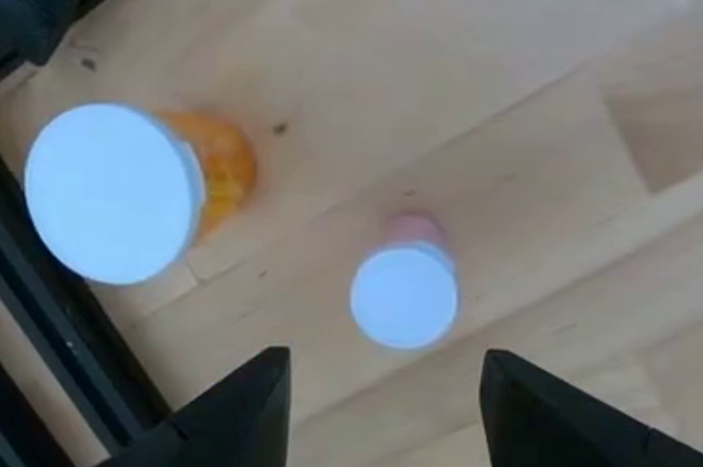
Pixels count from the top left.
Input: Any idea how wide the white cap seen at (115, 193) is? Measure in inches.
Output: 2in.
